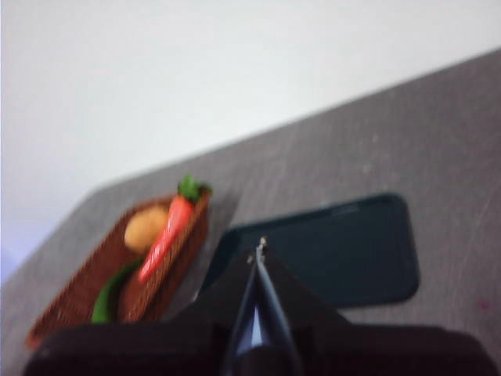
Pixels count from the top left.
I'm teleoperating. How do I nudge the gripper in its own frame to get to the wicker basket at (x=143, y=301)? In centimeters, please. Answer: left by 13.7 cm / down by 21.1 cm / forward by 24.5 cm
